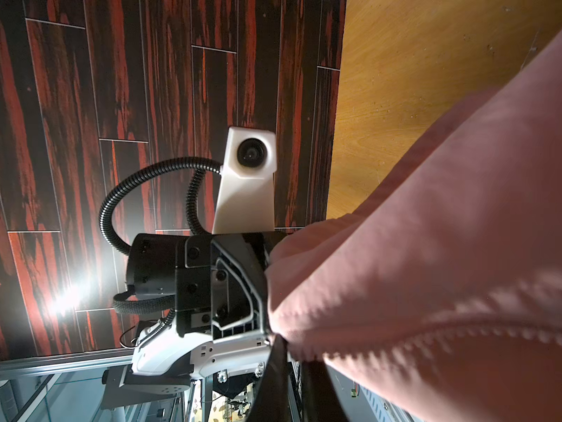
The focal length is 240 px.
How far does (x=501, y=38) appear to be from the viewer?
23.5cm

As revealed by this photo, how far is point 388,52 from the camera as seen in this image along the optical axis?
1.359 feet

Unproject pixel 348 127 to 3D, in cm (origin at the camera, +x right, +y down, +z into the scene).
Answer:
(16.6, -19.0, 56.3)

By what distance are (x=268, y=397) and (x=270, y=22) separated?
75.6cm

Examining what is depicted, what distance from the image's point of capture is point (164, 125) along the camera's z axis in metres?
0.631

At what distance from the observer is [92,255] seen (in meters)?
0.678

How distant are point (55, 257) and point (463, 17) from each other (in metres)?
0.977

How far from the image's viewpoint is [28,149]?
590 millimetres

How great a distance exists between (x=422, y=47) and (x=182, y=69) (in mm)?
545

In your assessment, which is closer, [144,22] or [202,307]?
[202,307]

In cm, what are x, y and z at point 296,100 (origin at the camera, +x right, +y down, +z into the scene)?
(4.8, -30.0, 68.0)

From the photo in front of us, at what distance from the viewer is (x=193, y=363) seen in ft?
1.475

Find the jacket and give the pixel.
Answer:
(459, 255)

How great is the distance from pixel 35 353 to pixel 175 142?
705 millimetres

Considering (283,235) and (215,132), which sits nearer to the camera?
(283,235)

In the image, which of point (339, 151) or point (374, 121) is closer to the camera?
point (374, 121)

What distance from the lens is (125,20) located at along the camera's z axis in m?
0.563

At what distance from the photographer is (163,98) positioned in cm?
61.5
